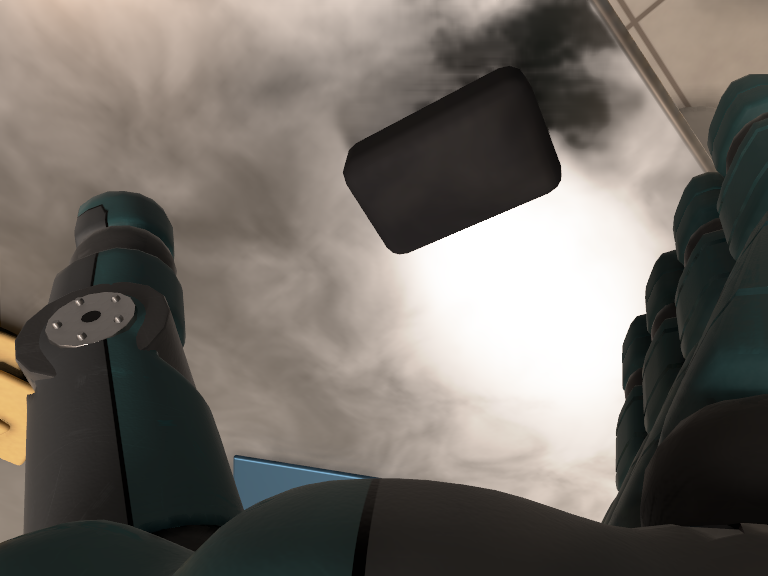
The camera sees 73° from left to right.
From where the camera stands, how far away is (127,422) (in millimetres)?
92

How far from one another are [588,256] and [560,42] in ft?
0.338

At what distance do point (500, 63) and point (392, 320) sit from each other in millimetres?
142

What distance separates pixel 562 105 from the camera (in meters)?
0.212

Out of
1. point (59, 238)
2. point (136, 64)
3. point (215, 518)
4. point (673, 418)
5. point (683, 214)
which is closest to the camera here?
point (673, 418)

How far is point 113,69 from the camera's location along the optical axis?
0.699 ft

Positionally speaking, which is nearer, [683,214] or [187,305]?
[683,214]

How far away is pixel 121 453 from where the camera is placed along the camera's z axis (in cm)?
8.6

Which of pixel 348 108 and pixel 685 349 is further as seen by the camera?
pixel 348 108

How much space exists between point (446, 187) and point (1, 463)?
415 mm

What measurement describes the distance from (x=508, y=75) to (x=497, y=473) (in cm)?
28.1

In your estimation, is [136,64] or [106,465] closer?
[106,465]

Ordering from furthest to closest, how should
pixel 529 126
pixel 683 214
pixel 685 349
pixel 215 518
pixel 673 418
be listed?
pixel 529 126 → pixel 683 214 → pixel 685 349 → pixel 215 518 → pixel 673 418

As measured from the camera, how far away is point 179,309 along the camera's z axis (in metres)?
0.138

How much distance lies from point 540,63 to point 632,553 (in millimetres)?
203

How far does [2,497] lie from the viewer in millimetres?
430

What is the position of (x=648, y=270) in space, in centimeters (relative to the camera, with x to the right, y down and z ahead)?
(13.3, -0.9, 25.8)

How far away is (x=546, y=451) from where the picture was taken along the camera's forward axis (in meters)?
0.351

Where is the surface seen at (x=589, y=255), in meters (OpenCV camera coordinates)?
(0.102, -0.016, 0.254)

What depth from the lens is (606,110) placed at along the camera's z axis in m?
0.212

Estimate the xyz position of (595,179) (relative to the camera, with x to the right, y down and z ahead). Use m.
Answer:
(0.095, -0.049, 0.230)

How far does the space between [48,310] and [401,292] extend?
0.179 meters

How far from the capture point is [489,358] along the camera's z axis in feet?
0.988
